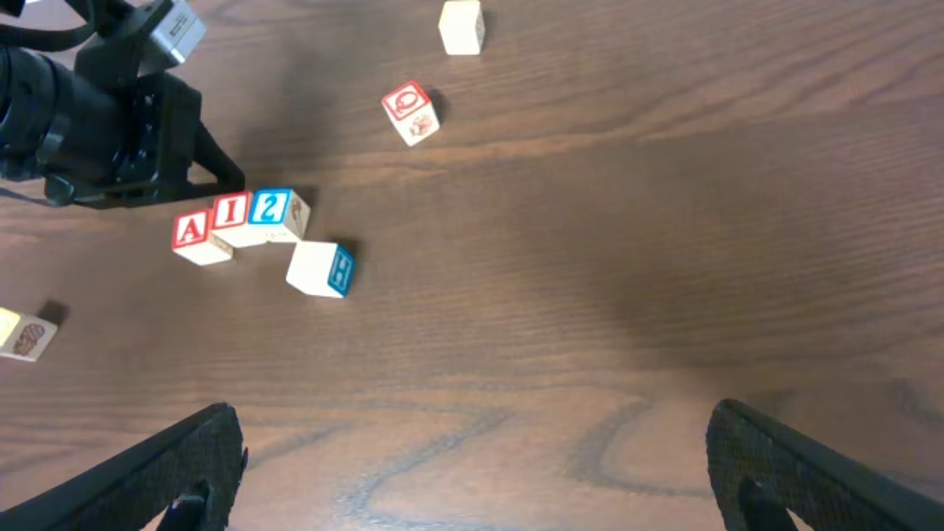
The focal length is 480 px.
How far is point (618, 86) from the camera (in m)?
0.365
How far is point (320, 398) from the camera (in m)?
0.315
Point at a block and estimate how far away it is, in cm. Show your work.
Pixel: (319, 275)
Edges: (291, 264), (352, 274)
Apparent size = sqrt((352 - 291)^2 + (274 - 264)^2) = 62 px
Physical size: about 4.1 cm
Distance = focal length * physical size / apparent size = 480 * 4.1 / 62 = 31.7 cm
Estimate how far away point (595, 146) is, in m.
0.349
